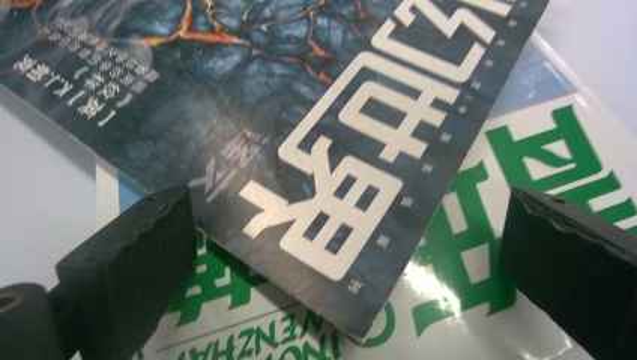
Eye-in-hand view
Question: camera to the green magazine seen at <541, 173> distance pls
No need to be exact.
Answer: Somewhere near 0.11 m.

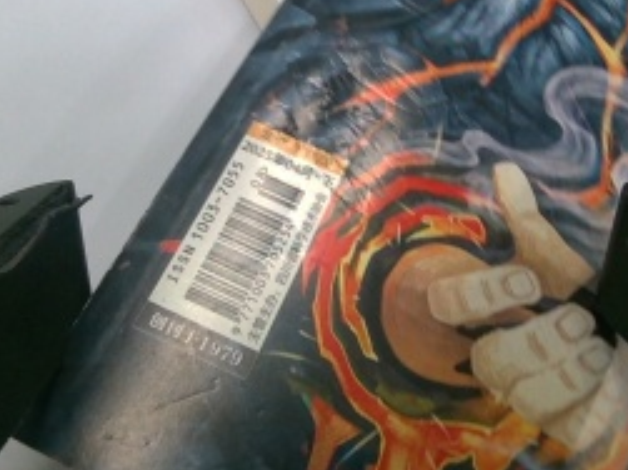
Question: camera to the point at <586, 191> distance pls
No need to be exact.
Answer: Somewhere near 0.11 m.

